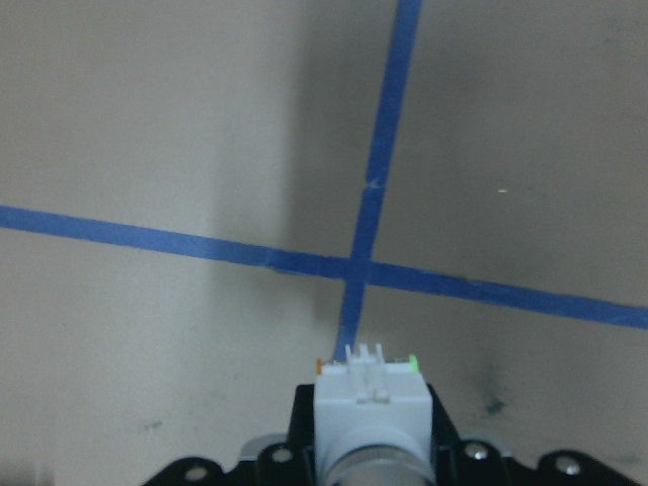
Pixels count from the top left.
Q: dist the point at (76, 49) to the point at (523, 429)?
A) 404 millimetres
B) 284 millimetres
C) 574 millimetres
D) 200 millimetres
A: B)
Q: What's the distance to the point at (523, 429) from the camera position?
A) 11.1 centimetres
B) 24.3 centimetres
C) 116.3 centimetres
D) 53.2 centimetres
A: B)
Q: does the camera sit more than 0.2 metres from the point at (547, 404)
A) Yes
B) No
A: A)
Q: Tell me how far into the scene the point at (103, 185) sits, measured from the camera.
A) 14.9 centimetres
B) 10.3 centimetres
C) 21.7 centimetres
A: C)
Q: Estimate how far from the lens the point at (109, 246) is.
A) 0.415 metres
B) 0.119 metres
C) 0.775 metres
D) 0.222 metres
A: D)
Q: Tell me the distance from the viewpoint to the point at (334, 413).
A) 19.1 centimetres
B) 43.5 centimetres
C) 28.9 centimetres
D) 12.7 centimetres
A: D)
